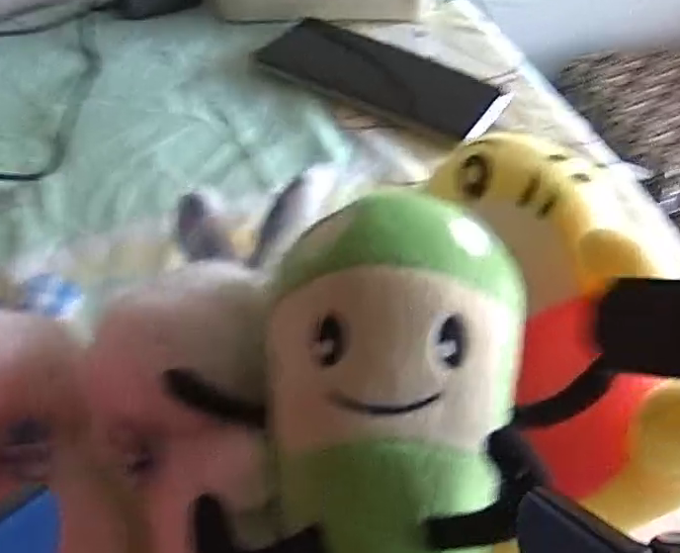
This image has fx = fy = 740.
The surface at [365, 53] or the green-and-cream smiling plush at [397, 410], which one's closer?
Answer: the green-and-cream smiling plush at [397, 410]
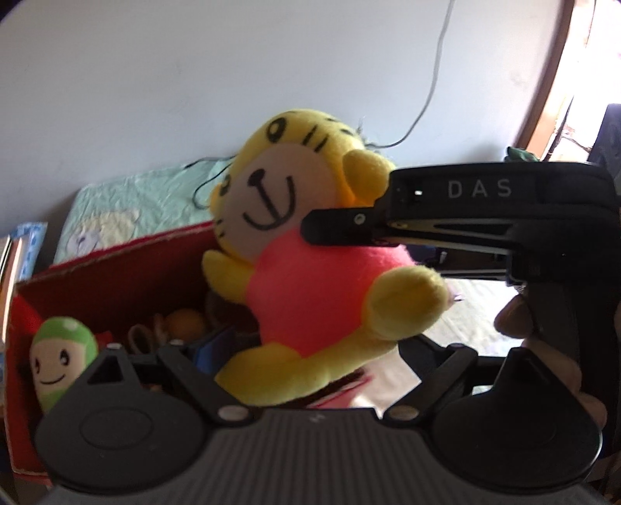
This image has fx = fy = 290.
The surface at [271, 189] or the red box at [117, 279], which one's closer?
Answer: the surface at [271, 189]
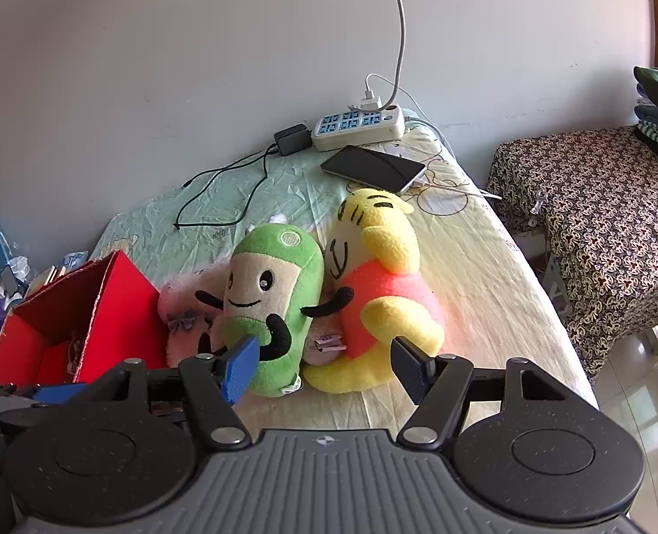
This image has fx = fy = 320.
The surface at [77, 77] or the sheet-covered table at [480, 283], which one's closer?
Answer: the sheet-covered table at [480, 283]
